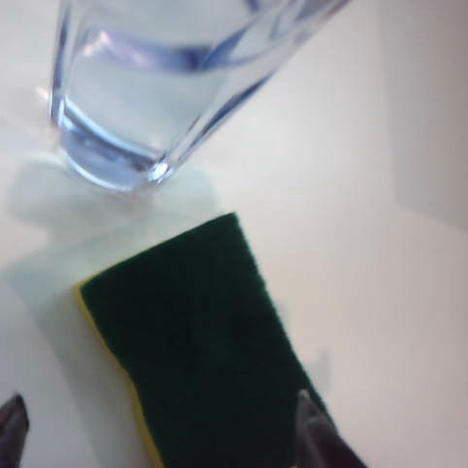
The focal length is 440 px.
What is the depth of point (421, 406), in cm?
23.5
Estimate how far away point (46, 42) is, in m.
0.191
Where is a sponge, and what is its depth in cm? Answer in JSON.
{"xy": [199, 345], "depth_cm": 16.9}
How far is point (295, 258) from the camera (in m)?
0.221
